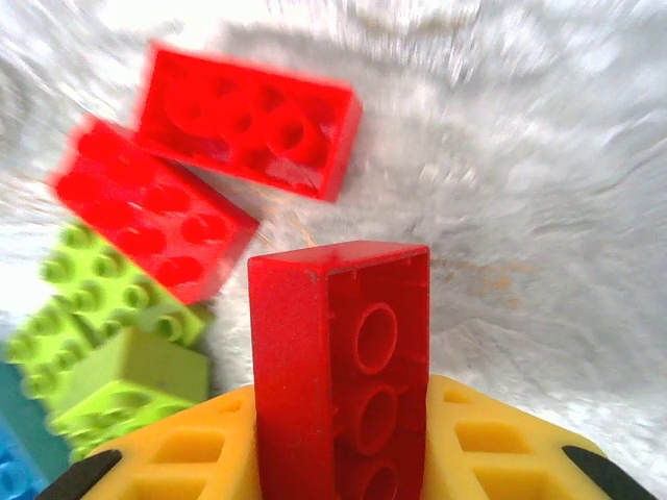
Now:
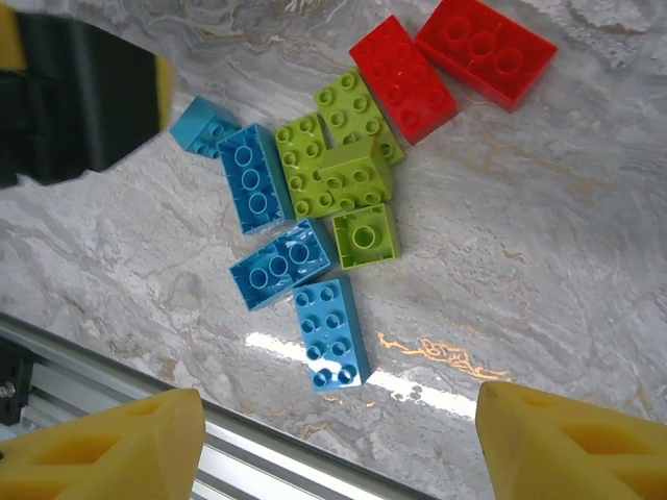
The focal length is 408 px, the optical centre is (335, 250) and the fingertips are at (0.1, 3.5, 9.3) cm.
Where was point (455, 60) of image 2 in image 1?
[207, 156]
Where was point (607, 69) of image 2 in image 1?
[447, 88]
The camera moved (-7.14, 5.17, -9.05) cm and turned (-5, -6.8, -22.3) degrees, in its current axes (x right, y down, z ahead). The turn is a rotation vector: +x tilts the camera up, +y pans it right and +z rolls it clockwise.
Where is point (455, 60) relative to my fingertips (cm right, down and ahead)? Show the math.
Same point in image 1: (207, 156)
Lens distortion: small
With the camera's turn undone = (207, 156) rotated by (5, 6.8, 22.3) degrees = (306, 88)
Shift in x = 306 - 455 = -149 px
Pixels from centre = 306 - 335 = -29 px
Depth = (focal length * move right - pixels from centre * move ahead) / shift = (408 * (-7.14) - (-29) * (-9.05)) / (-149) = (-2913.12 - 262.45) / (-149) = -3175.57 / (-149) = 21.3 cm
Right of the camera: about 6.4 cm
Down from the camera: about -10.0 cm
Offset = (right, down, depth) - fingertips = (6.4, -10.0, 21.3) - (0.1, 3.5, 9.3) = (6.3, -13.5, 12.0) cm
Is that point where the fingertips would close? no
